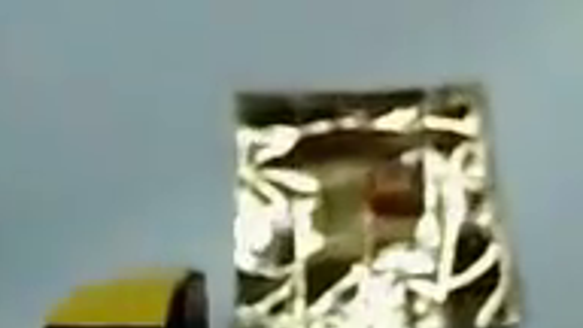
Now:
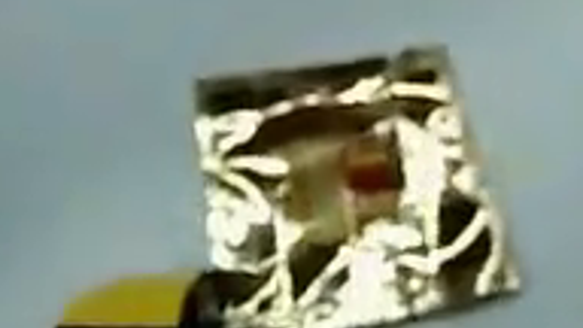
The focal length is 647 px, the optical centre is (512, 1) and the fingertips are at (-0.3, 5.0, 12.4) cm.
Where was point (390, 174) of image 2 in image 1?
[411, 202]
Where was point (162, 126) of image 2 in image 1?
[192, 147]
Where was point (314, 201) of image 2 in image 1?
[337, 219]
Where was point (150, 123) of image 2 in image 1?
[180, 144]
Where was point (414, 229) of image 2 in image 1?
[428, 256]
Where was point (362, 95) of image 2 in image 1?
[396, 124]
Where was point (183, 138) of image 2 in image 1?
[222, 146]
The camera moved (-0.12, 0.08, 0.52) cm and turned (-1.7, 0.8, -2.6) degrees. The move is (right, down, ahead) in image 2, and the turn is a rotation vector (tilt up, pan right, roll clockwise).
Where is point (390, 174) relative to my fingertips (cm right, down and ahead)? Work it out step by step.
Match in image 1: (411, 202)
Lens distortion: small
Without the rotation = (411, 202) rotated by (1.7, -0.8, 2.6) degrees = (394, 177)
Disparity in x = 394 - 390 = 4 px, too small to triangulate
Depth ≈ 13.6 cm
Right of the camera ≈ -2.7 cm
Down from the camera ≈ 3.8 cm
From the fingertips = (right, down, depth) - fingertips = (-2.7, 3.8, 13.6) - (-0.3, 5.0, 12.4) = (-2.4, -1.2, 1.2) cm
If I closed now, would that point be between the fingertips? maybe
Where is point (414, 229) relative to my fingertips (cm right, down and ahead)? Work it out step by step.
Match in image 1: (428, 256)
Lens distortion: too large to triangulate
Depth ≈ 13.0 cm
Right of the camera ≈ -2.1 cm
Down from the camera ≈ 4.8 cm
From the fingertips = (right, down, depth) - fingertips = (-2.1, 4.8, 13.0) - (-0.3, 5.0, 12.4) = (-1.8, -0.2, 0.6) cm
If I closed now, would that point be between the fingertips? maybe
